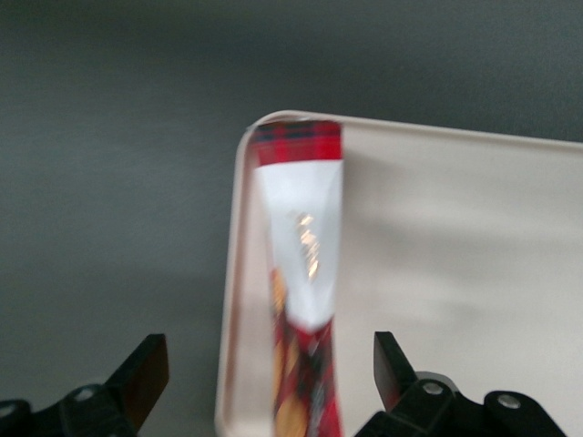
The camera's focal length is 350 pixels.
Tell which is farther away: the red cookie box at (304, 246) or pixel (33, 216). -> Pixel (33, 216).
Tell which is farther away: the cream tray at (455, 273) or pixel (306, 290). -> The cream tray at (455, 273).
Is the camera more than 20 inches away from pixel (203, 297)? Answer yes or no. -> No.
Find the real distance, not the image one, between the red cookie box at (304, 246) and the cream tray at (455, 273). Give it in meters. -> 0.156 meters.
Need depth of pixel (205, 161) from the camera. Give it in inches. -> 10.1 inches.
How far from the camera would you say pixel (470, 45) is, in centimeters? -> 24.8 centimeters.
